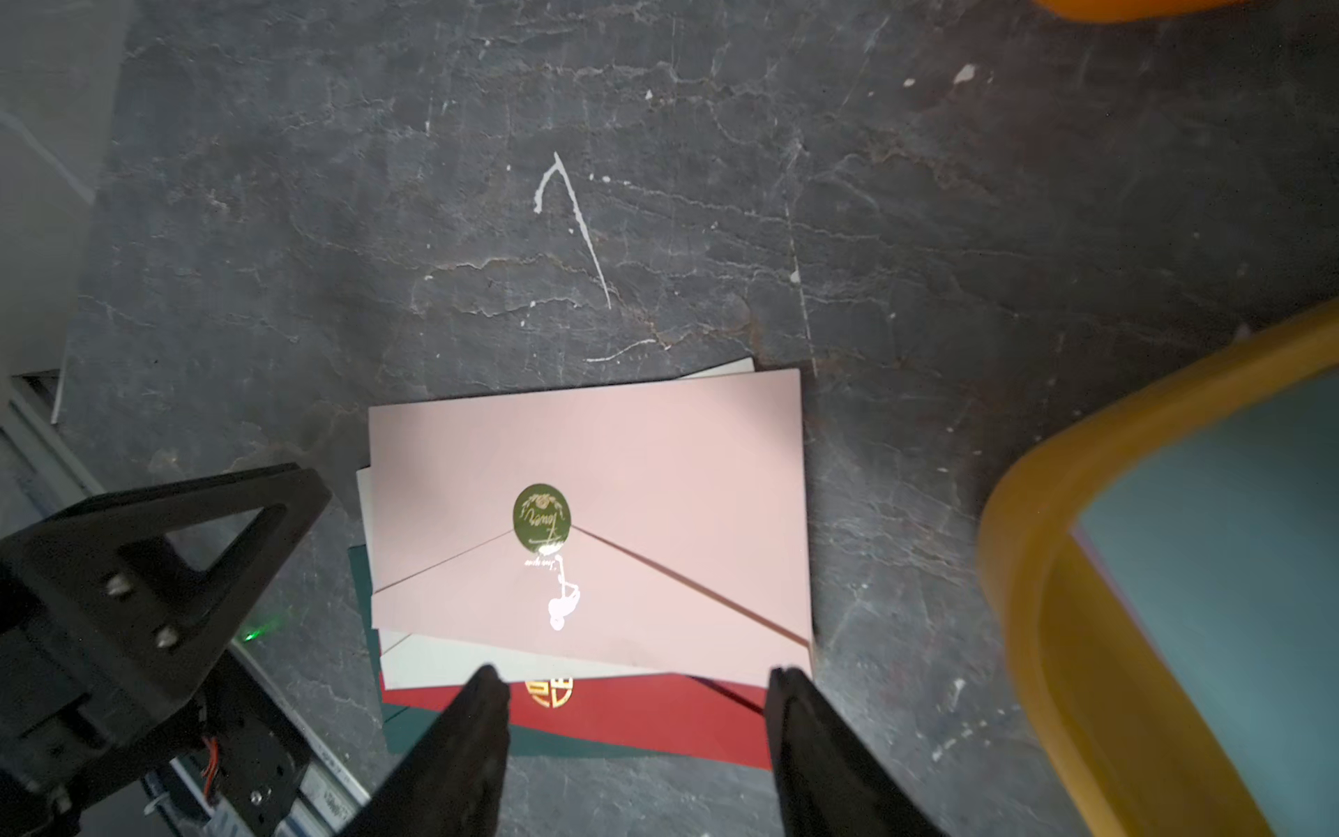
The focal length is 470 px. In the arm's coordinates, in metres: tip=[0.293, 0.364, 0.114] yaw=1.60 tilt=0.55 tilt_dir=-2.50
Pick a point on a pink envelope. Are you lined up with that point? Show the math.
Pink envelope: at (616, 448)
Going straight down, the gripper lands at: (730, 551)
Error right in the image ≈ -0.049 m
Error up in the image ≈ 0.037 m
Image right, in the arm's axes = (cos(yaw), sin(yaw)) = (cos(1.60), sin(1.60)) = (-0.029, 1.000)
Image up, in the arm's axes = (-sin(yaw), cos(yaw)) = (-1.000, -0.029)
Move = error right × image right + error up × image up = -0.049 × (-0.029, 1.000) + 0.037 × (-1.000, -0.029) = (-0.036, -0.050) m
Goal = tip + move = (0.293, 0.364) + (-0.036, -0.050) = (0.257, 0.314) m
Distance to move = √((-0.036)² + (-0.050)²) = 0.062 m
Lined up (within 0.02 m)? 0.062 ≥ 0.02, so no
